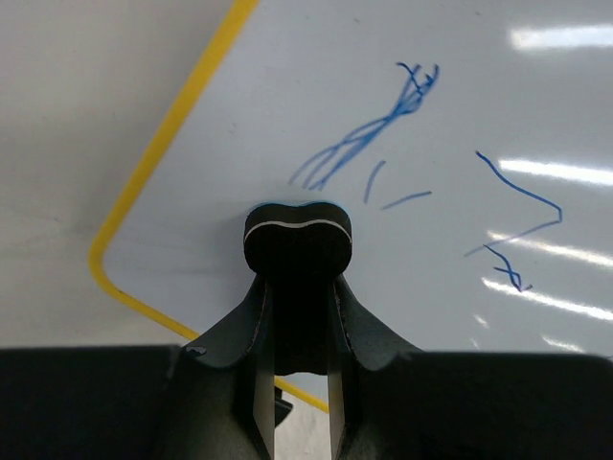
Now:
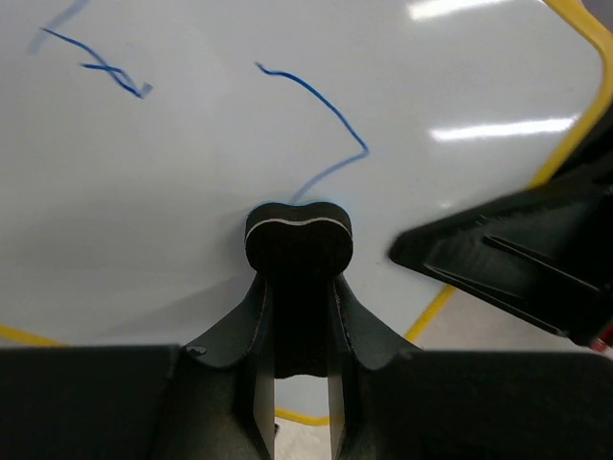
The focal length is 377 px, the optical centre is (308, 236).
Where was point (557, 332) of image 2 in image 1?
out of view
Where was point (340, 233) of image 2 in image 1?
moved
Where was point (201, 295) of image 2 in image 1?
hidden
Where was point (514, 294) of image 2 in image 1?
out of view
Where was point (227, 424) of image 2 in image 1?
on the gripper
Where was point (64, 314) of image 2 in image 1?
hidden
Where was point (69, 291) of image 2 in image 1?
hidden
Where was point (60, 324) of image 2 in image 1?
hidden
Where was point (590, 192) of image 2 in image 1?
out of view
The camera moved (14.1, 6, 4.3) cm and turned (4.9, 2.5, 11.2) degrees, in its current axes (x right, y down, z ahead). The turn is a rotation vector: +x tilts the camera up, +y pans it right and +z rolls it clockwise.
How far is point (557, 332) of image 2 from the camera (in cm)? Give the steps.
Same point in image 1: out of view, so can't triangulate
Depth by eye: about 15.3 cm
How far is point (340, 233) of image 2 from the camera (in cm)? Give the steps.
Same point in image 1: it moved, so can't triangulate
Depth by eye: about 12.5 cm
